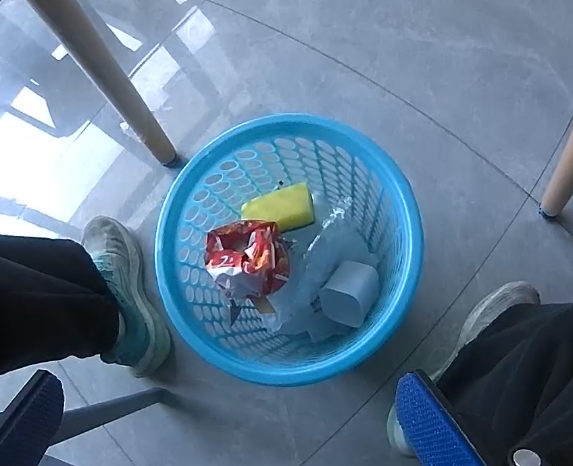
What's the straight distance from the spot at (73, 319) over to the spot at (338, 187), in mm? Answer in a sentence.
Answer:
Between the spot at (73, 319) and the spot at (338, 187), the distance is 371mm.
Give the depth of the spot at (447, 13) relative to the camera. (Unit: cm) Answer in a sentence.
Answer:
The estimated depth of the spot at (447, 13) from the camera is 71.5cm.
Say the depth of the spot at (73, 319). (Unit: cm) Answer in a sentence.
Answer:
The distance from the camera to the spot at (73, 319) is 45.9cm.
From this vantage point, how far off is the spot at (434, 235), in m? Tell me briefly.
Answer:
The camera is separated from the spot at (434, 235) by 0.611m.
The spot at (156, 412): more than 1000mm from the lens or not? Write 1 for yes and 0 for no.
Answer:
0
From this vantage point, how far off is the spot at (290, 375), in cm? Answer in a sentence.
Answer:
The distance between the lens and the spot at (290, 375) is 35.8cm.
